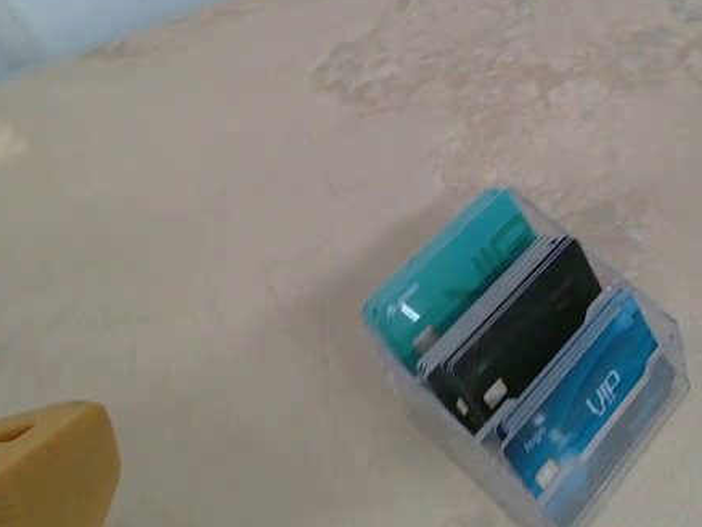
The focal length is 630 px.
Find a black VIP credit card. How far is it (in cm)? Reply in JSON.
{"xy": [535, 307], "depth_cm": 27.8}
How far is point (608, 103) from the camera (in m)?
0.423
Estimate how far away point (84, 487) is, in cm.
8.7
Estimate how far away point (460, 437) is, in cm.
25.9
